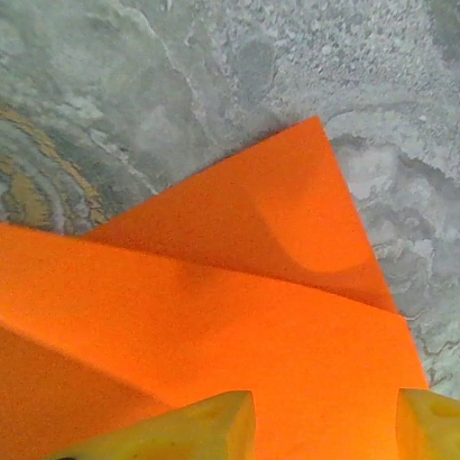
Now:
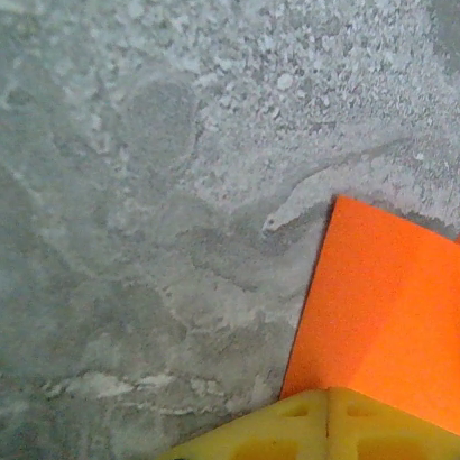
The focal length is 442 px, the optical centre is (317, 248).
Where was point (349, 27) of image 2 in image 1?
[369, 20]
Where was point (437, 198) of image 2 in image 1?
[438, 152]
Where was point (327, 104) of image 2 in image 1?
[353, 68]
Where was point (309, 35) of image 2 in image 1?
[342, 23]
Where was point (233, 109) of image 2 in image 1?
[295, 62]
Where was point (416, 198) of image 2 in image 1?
[420, 148]
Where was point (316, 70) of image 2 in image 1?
[347, 45]
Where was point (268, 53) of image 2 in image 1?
[317, 31]
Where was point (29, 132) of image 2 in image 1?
[195, 58]
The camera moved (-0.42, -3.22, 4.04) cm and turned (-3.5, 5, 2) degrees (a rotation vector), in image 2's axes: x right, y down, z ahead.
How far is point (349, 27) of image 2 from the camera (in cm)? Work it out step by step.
Match in image 1: (369, 20)
Lens distortion: small
Without the rotation = (369, 20) rotated by (3.5, -5, -2) degrees = (323, -15)
Parallax in y = -15 - 27 = -42 px
Pixels from centre = -15 - 248 = -263 px
Depth = (focal length × move down - pixels from centre × move ahead) / parallax = (442 × (-3.22) - (-263) × 4.04) / (-42) = (-1423.24 - (-1062.52)) / (-42) = -360.72 / (-42) = 8.6 cm
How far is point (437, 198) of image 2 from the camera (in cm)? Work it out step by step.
Match in image 1: (438, 152)
Lens distortion: small
Without the rotation = (438, 152) rotated by (3.5, -5, -2) degrees = (395, 122)
Parallax in y = 122 - 198 = -76 px
Pixels from centre = 122 - 248 = -126 px
Depth = (focal length × move down - pixels from centre × move ahead) / parallax = (442 × (-3.22) - (-126) × 4.04) / (-76) = (-1423.24 - (-509.04)) / (-76) = -914.2 / (-76) = 12.0 cm
